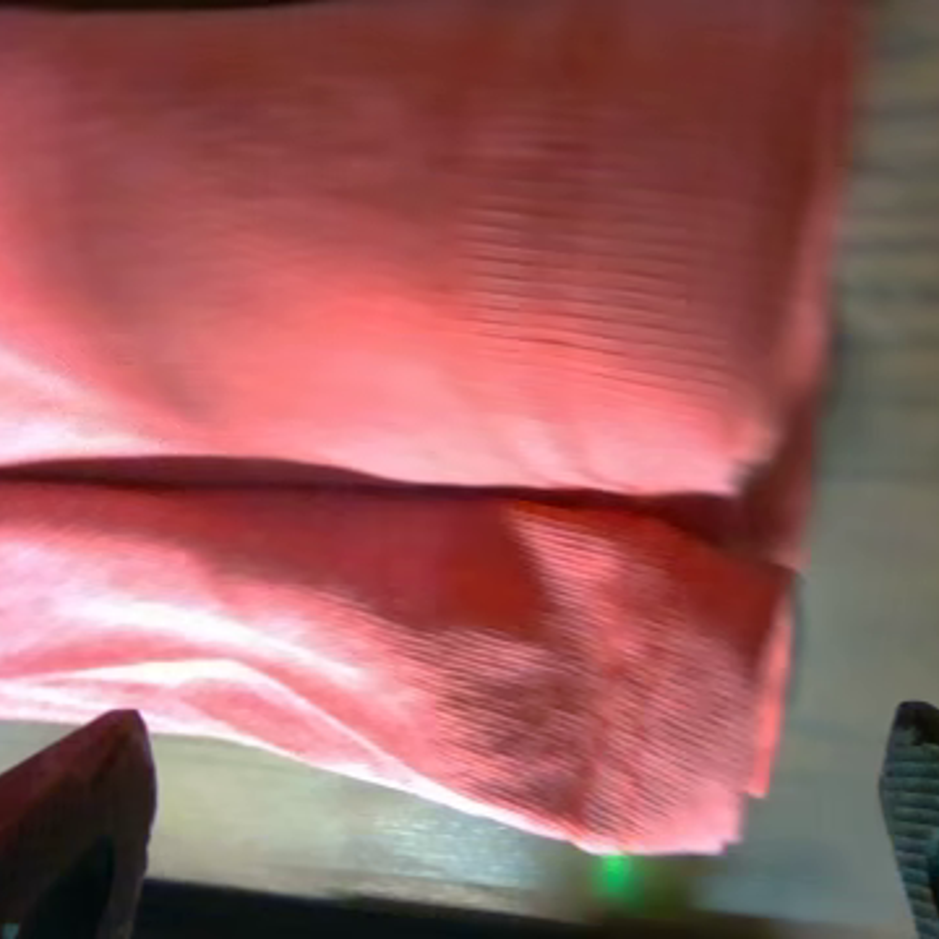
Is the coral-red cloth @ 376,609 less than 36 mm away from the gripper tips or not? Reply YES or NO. YES
